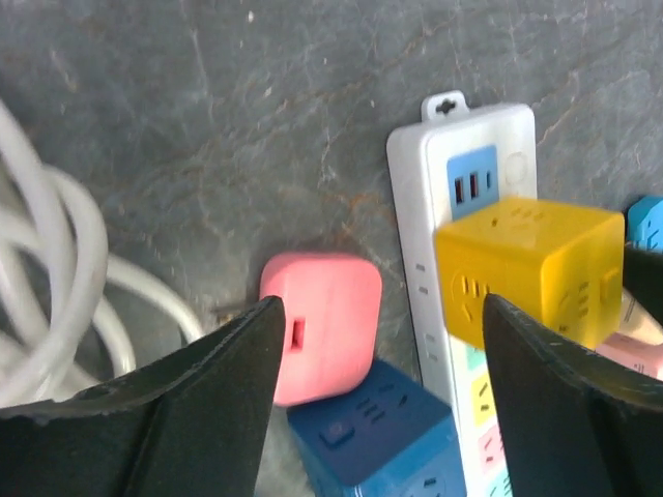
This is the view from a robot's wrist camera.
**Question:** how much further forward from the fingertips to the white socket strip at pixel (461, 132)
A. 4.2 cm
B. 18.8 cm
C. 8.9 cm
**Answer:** C. 8.9 cm

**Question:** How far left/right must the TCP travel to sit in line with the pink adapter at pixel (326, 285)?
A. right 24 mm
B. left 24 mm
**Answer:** B. left 24 mm

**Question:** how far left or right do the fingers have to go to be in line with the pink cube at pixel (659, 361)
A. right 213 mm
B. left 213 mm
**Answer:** A. right 213 mm

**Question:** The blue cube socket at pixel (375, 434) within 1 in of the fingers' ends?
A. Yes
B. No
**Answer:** B. No

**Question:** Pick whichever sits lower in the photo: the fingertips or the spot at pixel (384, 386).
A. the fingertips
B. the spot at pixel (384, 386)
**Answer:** B. the spot at pixel (384, 386)

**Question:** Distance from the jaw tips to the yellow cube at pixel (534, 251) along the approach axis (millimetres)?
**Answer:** 26 mm

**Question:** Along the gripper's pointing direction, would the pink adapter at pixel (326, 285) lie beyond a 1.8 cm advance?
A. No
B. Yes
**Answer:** B. Yes

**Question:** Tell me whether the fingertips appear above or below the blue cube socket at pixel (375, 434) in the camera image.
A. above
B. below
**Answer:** A. above

